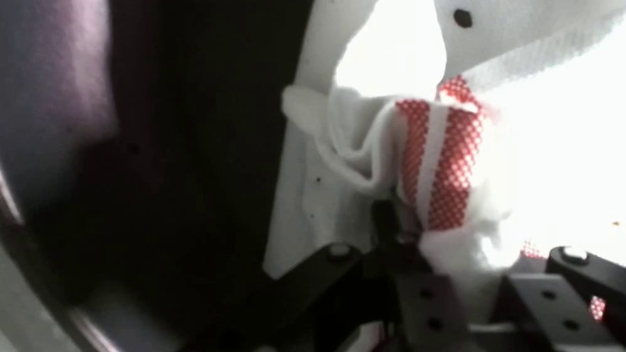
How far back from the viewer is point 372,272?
122 mm

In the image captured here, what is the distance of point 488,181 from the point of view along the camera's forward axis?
0.123 meters

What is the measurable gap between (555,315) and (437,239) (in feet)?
0.119

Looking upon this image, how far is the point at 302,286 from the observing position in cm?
10.7

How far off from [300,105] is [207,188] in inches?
2.14

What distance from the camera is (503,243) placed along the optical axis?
116 millimetres

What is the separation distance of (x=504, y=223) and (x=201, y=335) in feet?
0.257

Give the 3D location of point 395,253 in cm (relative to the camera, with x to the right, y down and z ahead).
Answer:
(2.2, 2.1, 12.2)

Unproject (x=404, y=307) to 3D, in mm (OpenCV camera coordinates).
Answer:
(19, 27, 94)

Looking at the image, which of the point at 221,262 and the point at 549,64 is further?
the point at 221,262

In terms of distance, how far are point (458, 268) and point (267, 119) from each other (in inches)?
3.62

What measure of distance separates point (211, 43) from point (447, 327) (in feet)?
0.408

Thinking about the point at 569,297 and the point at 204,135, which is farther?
the point at 204,135

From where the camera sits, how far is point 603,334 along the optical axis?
0.085 metres

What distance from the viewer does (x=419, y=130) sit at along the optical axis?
12.5 centimetres

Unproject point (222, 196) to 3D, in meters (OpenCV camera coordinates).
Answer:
(-0.035, 0.008, 0.183)

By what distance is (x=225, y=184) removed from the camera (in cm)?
18.2

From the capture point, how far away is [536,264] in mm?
125

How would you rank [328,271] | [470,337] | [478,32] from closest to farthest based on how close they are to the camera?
[470,337] < [328,271] < [478,32]

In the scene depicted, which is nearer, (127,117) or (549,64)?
(549,64)

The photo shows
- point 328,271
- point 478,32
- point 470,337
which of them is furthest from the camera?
point 478,32

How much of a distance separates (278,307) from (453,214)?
54 mm

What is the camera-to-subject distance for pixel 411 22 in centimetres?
14.8
